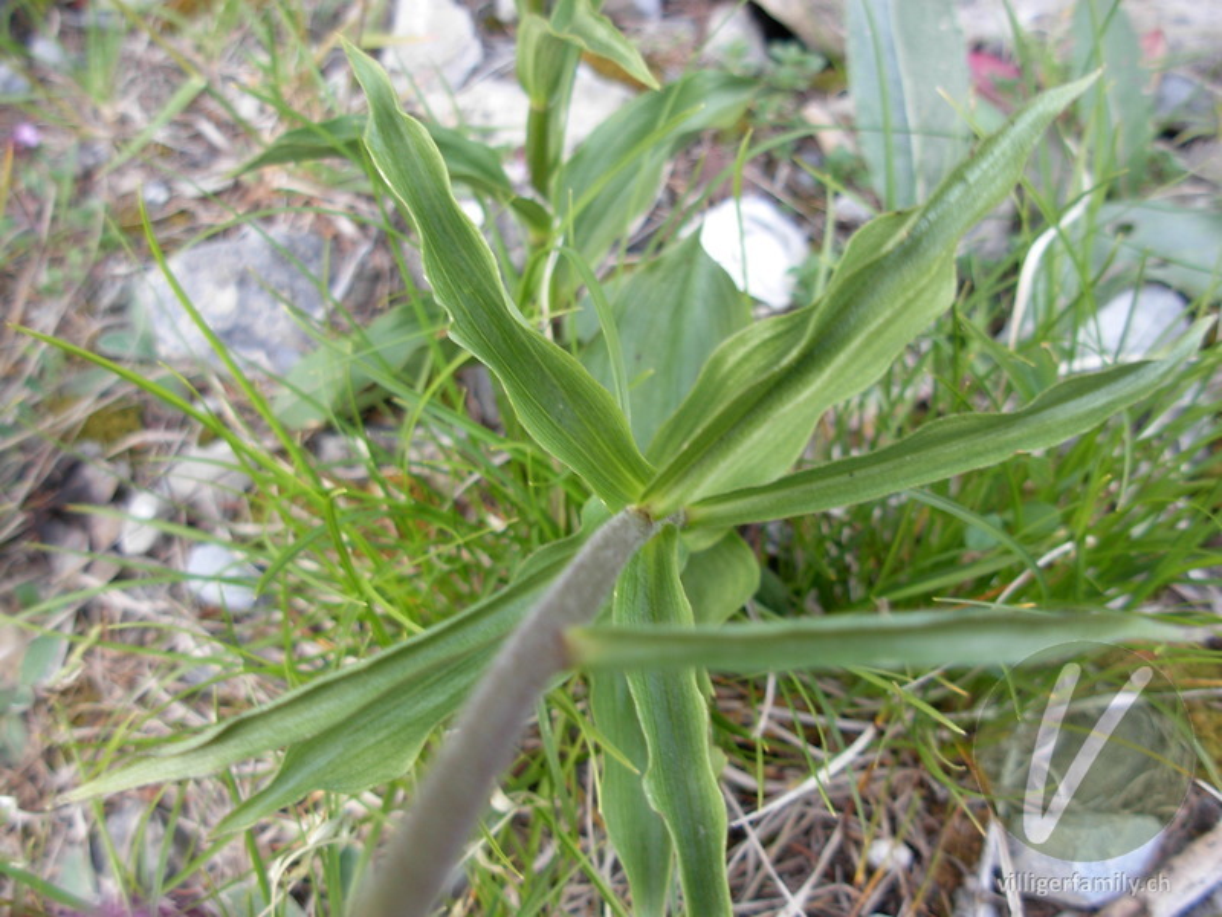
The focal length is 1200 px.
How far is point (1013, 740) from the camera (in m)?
0.236
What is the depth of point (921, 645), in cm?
14.4
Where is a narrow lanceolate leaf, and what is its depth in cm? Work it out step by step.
Position in the image: (856, 641)
Edge pixels: (572, 650), (1176, 631)
Span in pixels = √((1176 - 572)² + (650 - 631)²) = 604 px
True span ≈ 7.3 cm
Distance = focal length × true span / span in pixels = 1200 × 7.3 / 604 = 14.5 cm
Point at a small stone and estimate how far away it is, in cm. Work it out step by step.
Position in the image: (239, 298)
Edge pixels: (136, 315), (318, 286)
Span in pixels = √((318 - 136)² + (315 - 286)²) = 184 px
True span ≈ 5.1 cm
Distance = focal length × true span / span in pixels = 1200 × 5.1 / 184 = 33.3 cm
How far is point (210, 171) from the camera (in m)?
0.370
